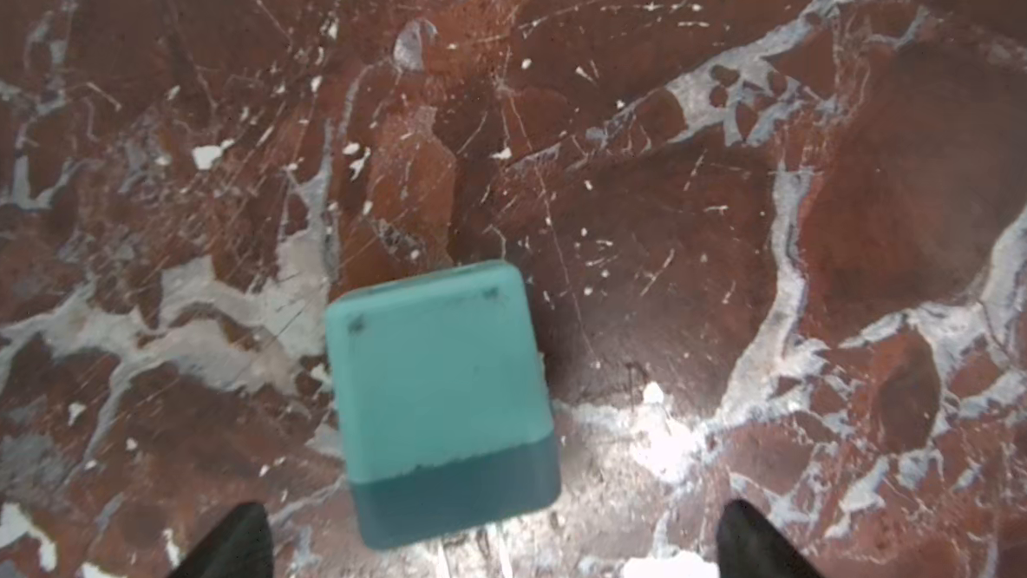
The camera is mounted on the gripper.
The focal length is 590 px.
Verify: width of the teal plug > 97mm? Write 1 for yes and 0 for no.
0
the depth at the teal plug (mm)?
111
